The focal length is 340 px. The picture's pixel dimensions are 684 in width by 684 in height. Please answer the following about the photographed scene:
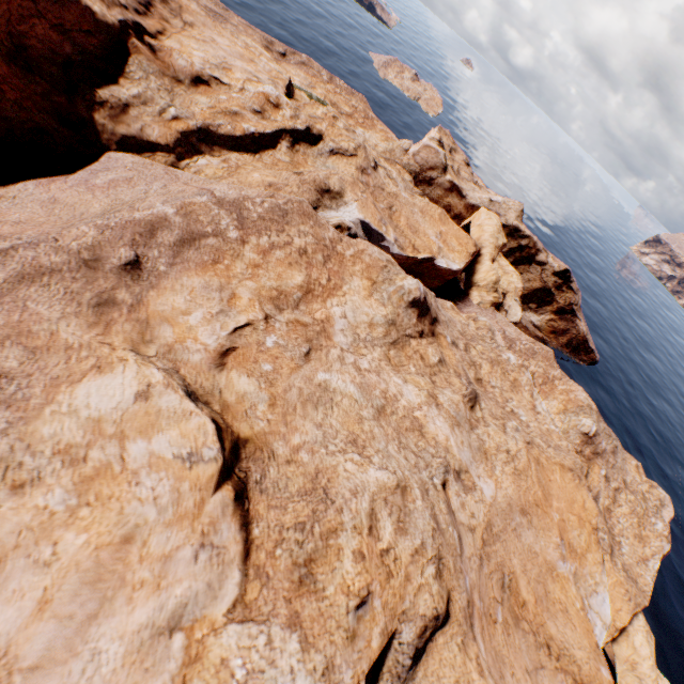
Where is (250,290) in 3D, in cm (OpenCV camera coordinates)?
(-541, -307, 2027)

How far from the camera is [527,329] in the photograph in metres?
61.3

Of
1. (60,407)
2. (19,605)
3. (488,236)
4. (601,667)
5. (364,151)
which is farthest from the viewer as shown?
(488,236)

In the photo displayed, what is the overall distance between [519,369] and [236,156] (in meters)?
32.4

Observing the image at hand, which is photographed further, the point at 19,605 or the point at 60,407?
the point at 60,407

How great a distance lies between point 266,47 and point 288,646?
205 ft

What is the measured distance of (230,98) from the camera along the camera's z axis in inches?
1257

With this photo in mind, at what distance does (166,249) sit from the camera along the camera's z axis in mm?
18203

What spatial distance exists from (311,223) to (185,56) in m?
22.0

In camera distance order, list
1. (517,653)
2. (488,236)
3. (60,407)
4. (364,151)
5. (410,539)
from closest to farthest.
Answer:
1. (60,407)
2. (410,539)
3. (517,653)
4. (364,151)
5. (488,236)

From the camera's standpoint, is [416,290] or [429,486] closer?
[429,486]

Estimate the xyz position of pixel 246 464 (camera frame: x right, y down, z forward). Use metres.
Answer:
(-4.29, 5.49, 15.35)

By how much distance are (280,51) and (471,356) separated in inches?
2055

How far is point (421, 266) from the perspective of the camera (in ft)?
126

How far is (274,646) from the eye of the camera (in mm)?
11250

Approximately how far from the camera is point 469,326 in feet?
115

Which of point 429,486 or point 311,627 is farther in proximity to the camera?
point 429,486

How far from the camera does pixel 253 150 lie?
1243 inches

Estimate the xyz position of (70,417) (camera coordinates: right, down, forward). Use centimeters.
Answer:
(-953, 264, 1198)

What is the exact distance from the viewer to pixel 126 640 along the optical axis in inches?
397

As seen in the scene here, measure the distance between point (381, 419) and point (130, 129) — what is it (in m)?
27.0

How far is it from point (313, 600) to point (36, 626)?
8.16 meters

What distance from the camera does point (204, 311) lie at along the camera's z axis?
18203 mm
